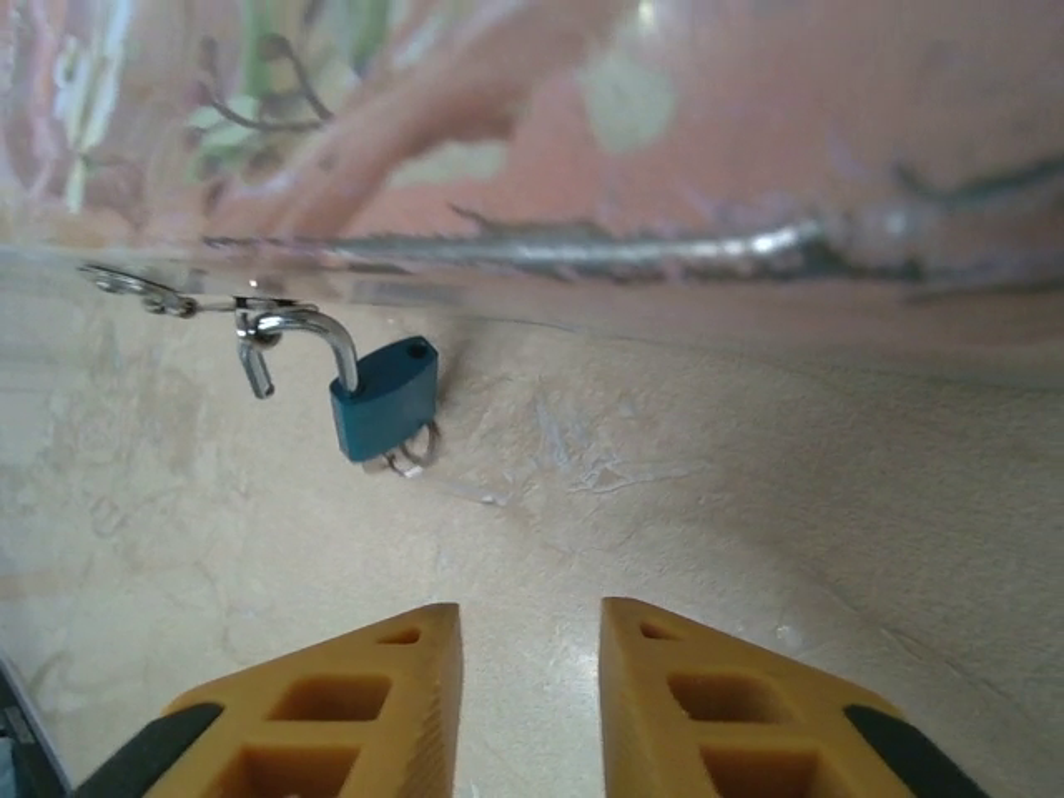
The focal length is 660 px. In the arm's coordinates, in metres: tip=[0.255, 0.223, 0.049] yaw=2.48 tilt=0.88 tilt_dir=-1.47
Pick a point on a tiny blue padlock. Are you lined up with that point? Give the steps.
Tiny blue padlock: at (401, 378)
Going straight down, the gripper lands at: (660, 595)
Error right in the image ≈ -0.052 m
Error up in the image ≈ 0.043 m
Image right, in the arm's axes = (cos(yaw), sin(yaw)) = (cos(2.48), sin(2.48)) = (-0.789, 0.614)
Image up, in the arm's axes = (-sin(yaw), cos(yaw)) = (-0.614, -0.789)
Move = error right × image right + error up × image up = -0.052 × (-0.789, 0.614) + 0.043 × (-0.614, -0.789) = (0.015, -0.066) m
Goal = tip + move = (0.255, 0.223) + (0.015, -0.066) = (0.270, 0.157) m
Distance to move = √(0.015² + (-0.066)²) = 0.068 m
Lined up (within 0.02 m)? 0.068 ≥ 0.02, so no
